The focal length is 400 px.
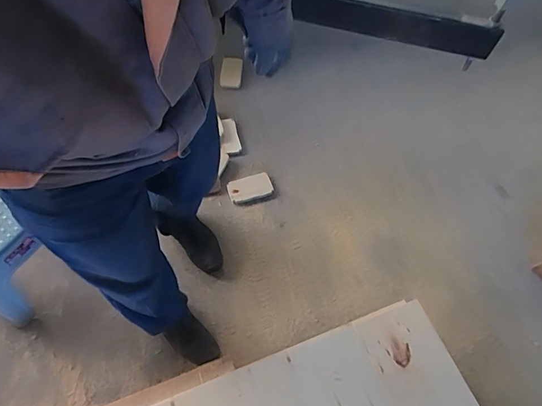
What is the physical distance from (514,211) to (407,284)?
21.60 inches

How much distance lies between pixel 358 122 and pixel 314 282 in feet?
2.097

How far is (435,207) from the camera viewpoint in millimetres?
1480

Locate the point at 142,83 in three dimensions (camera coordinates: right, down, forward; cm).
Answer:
(-11.4, -10.5, 35.5)

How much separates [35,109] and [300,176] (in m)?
1.229

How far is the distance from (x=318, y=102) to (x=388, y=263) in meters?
0.648

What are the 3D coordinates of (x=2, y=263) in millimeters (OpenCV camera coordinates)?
(-676, 153, 969)

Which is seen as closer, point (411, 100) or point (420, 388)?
point (420, 388)

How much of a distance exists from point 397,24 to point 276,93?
18.68 inches

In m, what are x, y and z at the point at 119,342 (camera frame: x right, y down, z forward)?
(-0.448, 0.412, 1.150)

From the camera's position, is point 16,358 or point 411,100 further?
point 411,100

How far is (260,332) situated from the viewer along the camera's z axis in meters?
1.205

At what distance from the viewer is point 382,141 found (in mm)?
1547

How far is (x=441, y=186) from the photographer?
5.326 feet

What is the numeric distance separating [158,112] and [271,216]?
3.250 feet

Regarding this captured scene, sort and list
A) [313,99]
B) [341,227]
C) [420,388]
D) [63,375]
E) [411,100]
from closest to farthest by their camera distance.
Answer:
[420,388] → [63,375] → [341,227] → [313,99] → [411,100]

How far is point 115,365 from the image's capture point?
112.3 centimetres

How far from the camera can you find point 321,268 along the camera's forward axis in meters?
1.301

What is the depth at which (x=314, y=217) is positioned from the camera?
54.67 inches

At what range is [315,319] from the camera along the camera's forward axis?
4.013 feet

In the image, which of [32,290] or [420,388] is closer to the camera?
[420,388]

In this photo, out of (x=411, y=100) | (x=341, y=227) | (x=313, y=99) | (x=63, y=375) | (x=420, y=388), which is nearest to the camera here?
(x=420, y=388)

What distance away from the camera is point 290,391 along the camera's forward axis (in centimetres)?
97.0
